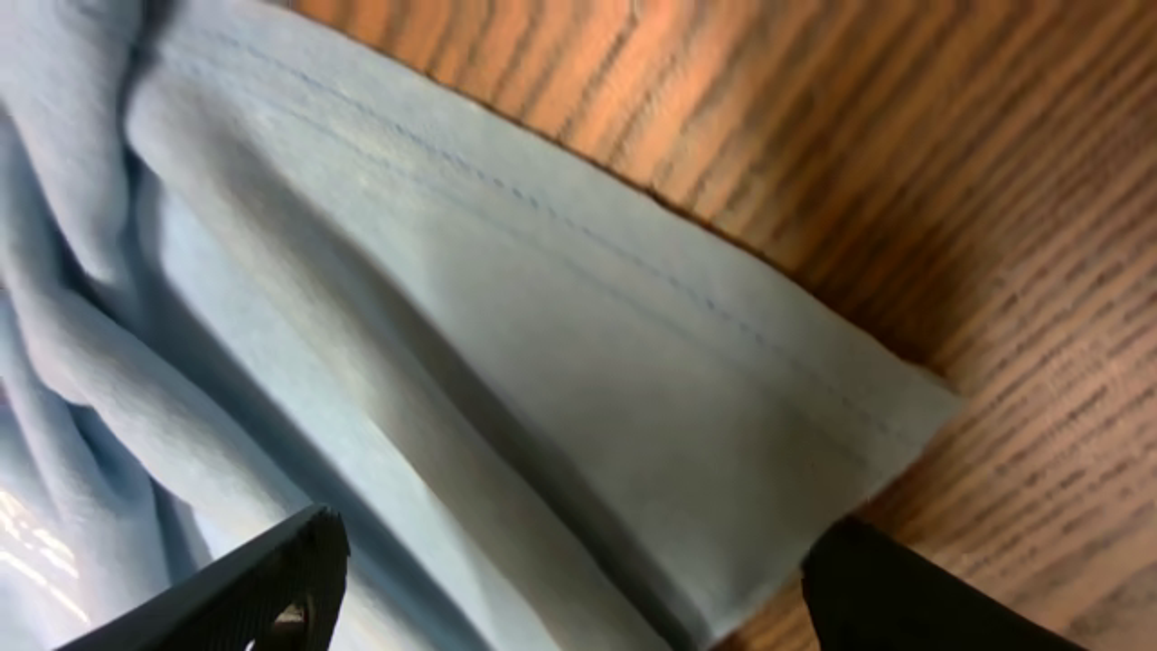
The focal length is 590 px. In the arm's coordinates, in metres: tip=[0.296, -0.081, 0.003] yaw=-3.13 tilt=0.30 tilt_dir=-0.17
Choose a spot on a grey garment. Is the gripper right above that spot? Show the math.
Grey garment: at (380, 319)
Spot straight below the gripper: (590, 497)
Offset right in the picture ≈ -0.040 m
Offset up in the picture ≈ 0.029 m
Picture right, in the arm's axes = (cos(yaw), sin(yaw)) = (cos(-3.13), sin(-3.13)) = (-1.000, -0.012)
Picture up, in the arm's axes = (-sin(yaw), cos(yaw)) = (0.012, -1.000)
Move = offset right × picture right + offset up × picture up = -0.040 × (-1.000, -0.012) + 0.029 × (0.012, -1.000) = (0.040, -0.029) m
Goal = tip + move = (0.296, -0.081) + (0.040, -0.029) = (0.336, -0.110) m
Length of the move = √(0.040² + (-0.029)²) = 0.049 m
Lined up (within 0.02 m)? 0.049 ≥ 0.02, so no
